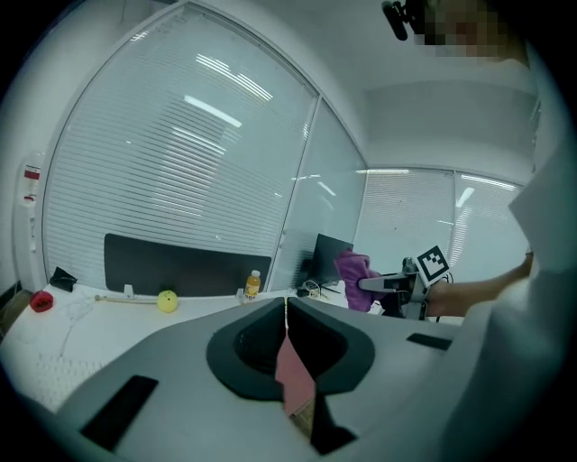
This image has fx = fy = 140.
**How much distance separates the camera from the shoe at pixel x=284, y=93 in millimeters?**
Shoe not visible.

**Find any cloth. Give the pixel, then the depth in millimeters.**
x=353, y=268, 279 mm

